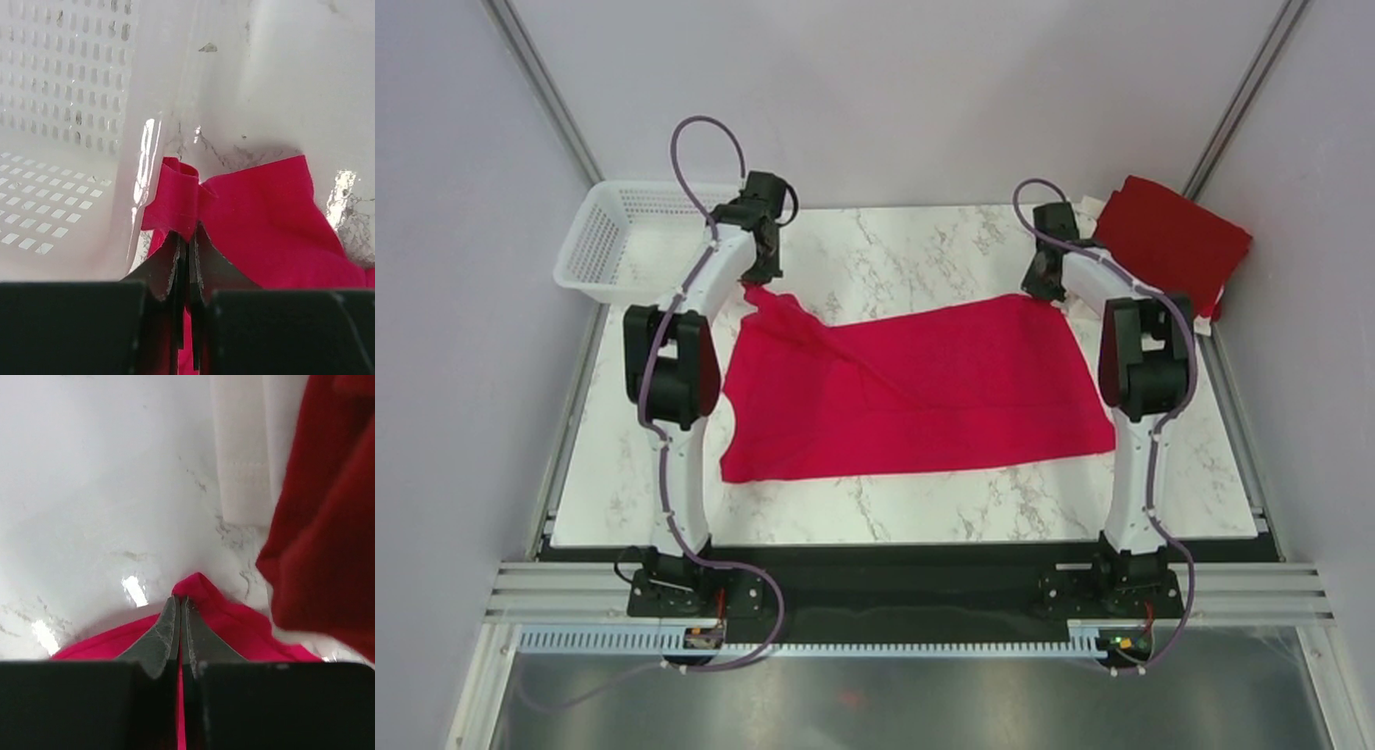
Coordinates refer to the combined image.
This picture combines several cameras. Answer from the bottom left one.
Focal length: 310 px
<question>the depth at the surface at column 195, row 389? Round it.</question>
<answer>About 13 cm.</answer>
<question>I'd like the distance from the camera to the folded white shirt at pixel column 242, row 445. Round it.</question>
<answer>About 10 cm.</answer>
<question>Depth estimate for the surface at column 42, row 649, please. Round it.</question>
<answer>About 17 cm.</answer>
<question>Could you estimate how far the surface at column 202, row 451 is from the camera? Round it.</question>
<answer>About 14 cm.</answer>
